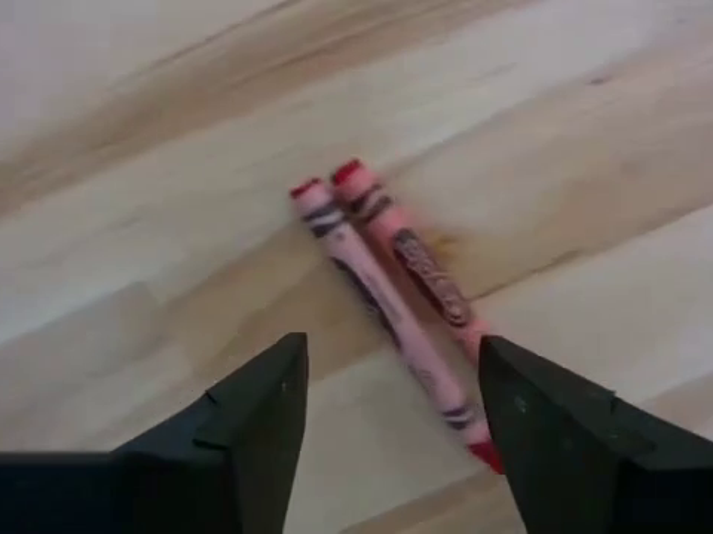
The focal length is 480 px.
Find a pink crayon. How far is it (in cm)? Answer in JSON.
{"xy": [323, 215], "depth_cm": 11.5}
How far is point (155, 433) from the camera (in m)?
0.062
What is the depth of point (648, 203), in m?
0.121
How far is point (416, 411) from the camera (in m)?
0.130
